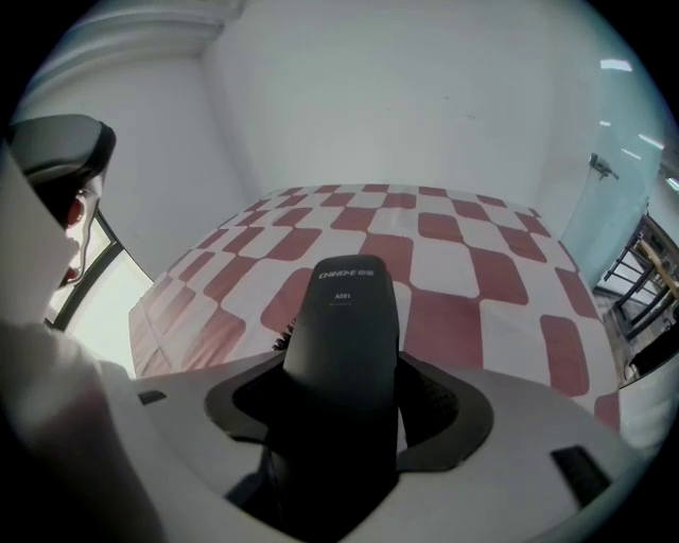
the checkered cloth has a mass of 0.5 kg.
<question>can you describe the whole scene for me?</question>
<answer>a pale gripper with black pads is in front of a surface covered in a red and white checkered cloth, with a dark handset between its jaws. plain white walls surround the surface, and a brighter room with ceiling lights shows on the right. a dark grey and black device is partly visible on the left.</answer>
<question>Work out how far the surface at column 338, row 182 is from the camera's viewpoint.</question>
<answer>940 millimetres.</answer>
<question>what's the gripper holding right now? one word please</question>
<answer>handset</answer>
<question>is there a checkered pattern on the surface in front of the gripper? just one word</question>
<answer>yes</answer>
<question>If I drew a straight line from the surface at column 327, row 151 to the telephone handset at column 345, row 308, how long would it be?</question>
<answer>1037 millimetres.</answer>
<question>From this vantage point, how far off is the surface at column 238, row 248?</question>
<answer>268 millimetres.</answer>
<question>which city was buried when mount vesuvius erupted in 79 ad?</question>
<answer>pompeii was buried by the eruption, along with nearby towns like herculaneum.</answer>
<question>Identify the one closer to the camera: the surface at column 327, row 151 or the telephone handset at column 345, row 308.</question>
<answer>The telephone handset at column 345, row 308.</answer>
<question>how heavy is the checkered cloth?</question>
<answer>0.5 kg</answer>
